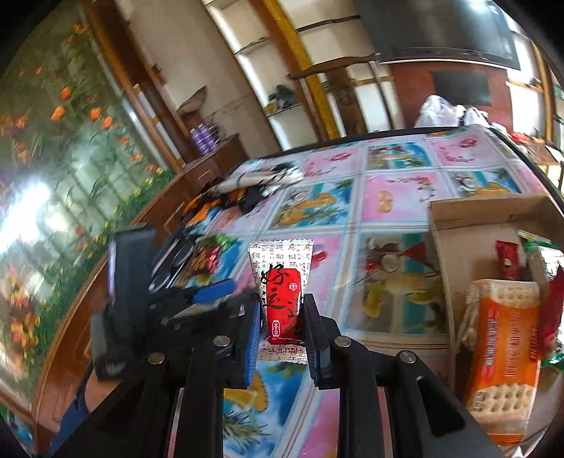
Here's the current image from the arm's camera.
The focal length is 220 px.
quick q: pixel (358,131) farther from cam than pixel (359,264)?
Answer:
yes
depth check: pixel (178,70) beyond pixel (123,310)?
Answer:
yes
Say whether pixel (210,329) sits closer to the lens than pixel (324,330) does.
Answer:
no
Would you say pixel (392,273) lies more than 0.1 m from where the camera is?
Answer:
yes
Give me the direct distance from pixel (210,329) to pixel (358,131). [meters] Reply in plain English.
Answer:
The 3D distance between pixel (210,329) and pixel (358,131) comes to 1.059 m.
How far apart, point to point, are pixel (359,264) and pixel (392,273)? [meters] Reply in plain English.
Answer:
From pixel (359,264) to pixel (392,273) it is 0.040 m.
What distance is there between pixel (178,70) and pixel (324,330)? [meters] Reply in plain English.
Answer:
In the real scene, pixel (178,70) and pixel (324,330) are separated by 2.090 m, point to point.
